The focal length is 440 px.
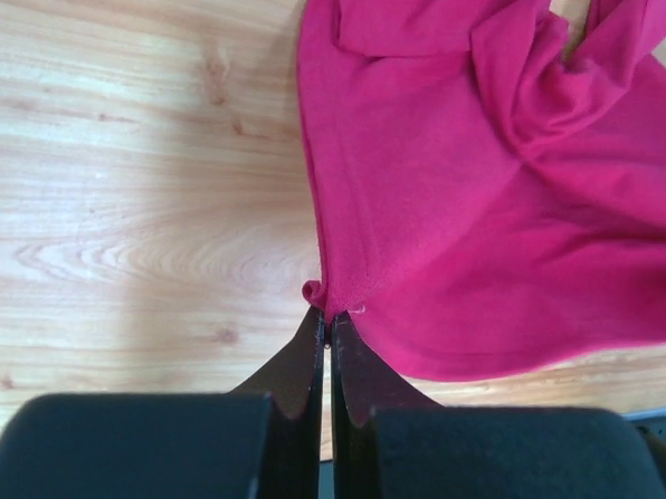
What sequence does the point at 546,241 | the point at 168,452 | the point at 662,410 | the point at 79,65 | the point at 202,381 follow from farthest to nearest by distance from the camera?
the point at 662,410 > the point at 546,241 > the point at 202,381 > the point at 79,65 > the point at 168,452

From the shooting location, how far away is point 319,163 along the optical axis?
25.8 cm

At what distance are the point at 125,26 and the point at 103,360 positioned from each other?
200 millimetres

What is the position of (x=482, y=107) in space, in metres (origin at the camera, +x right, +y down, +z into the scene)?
(0.102, -0.097, 0.299)

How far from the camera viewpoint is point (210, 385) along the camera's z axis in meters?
0.309

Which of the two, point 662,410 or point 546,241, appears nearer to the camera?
point 546,241

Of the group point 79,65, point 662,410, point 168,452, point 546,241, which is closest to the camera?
point 168,452

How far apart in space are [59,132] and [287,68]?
138mm

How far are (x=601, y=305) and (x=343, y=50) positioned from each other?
0.288 m

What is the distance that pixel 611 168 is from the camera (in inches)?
12.33

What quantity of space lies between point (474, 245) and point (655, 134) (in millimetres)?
163

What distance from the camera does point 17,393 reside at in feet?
0.854

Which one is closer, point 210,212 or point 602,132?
point 210,212

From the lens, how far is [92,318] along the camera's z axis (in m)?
0.267

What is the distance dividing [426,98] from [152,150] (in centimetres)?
17.8

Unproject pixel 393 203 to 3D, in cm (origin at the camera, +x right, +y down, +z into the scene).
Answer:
(3.8, -2.9, 27.5)

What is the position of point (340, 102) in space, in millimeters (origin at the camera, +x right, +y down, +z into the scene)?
(4, -92, 274)

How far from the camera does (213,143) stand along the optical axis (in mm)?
272

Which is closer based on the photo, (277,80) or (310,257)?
(277,80)

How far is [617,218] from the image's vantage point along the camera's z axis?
0.337 meters

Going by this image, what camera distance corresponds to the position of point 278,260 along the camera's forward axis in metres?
0.307

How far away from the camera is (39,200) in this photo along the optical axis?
24.2 cm

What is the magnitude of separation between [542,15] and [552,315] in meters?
0.225
